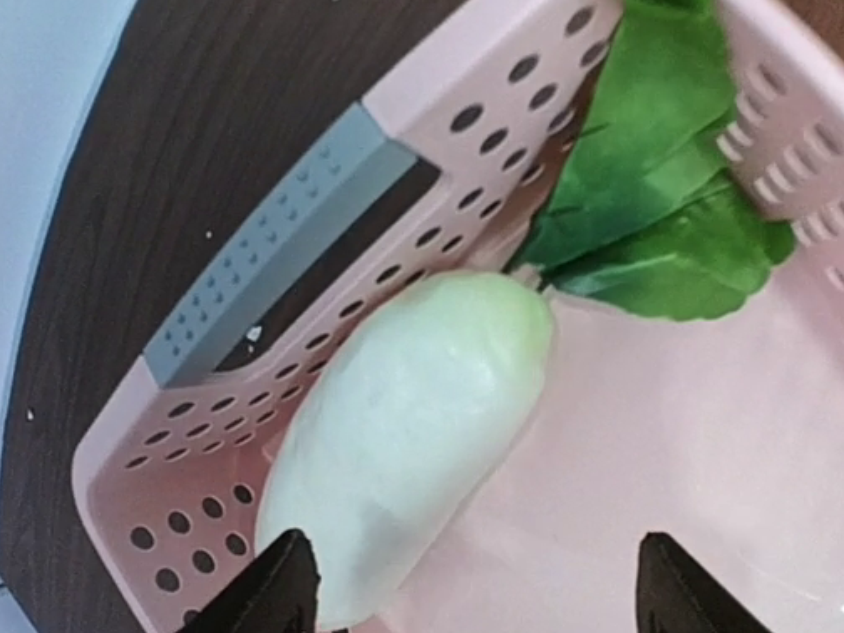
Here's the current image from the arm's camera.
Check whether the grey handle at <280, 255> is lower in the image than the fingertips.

No.

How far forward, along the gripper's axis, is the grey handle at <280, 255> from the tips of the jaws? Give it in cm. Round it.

Approx. 3 cm.

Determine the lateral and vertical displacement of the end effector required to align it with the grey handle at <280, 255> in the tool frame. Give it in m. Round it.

Go 0.04 m left and 0.05 m up.

